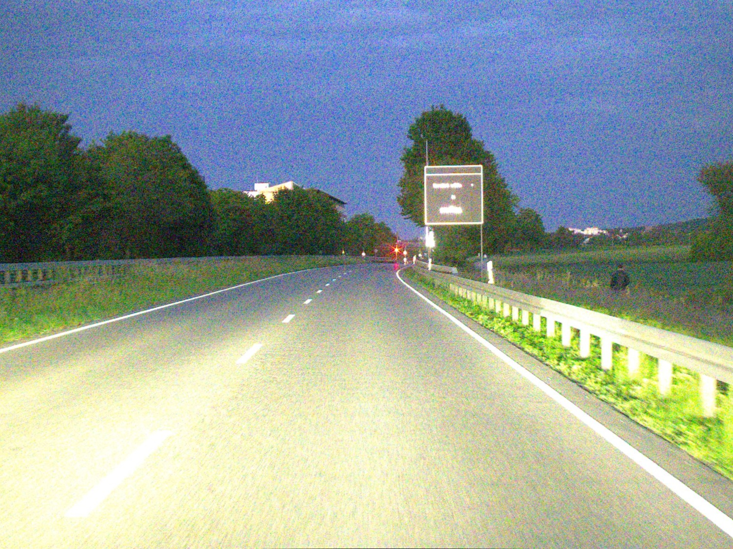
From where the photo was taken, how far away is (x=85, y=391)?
16407mm

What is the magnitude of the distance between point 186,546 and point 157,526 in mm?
592

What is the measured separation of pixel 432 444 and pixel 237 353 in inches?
400

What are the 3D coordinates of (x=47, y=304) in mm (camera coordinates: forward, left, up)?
(31858, 6461, -598)

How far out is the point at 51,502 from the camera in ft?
30.8

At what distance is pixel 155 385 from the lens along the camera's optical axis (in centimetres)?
1708

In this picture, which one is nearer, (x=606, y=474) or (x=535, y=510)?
(x=535, y=510)

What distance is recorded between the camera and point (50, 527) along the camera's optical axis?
8523mm

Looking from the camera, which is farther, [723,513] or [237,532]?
[723,513]

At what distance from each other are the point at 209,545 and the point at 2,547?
104 cm

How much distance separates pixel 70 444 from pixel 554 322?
56.6 ft

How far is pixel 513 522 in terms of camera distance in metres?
8.80

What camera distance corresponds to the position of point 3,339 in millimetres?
23681

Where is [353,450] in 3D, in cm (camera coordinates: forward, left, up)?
(1175, 9, -131)

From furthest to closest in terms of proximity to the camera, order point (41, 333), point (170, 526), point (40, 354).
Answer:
point (41, 333) → point (40, 354) → point (170, 526)

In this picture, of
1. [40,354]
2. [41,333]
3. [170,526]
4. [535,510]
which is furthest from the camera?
[41,333]

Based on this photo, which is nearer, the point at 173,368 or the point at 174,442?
the point at 174,442

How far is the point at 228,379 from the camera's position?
17.9m

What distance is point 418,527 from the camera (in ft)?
28.4

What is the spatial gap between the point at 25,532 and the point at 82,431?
14.8ft

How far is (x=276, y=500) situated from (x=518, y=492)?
4.94ft

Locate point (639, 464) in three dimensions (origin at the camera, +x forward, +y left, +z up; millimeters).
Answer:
(11147, -1942, -1342)

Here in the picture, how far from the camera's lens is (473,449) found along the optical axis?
11948 millimetres
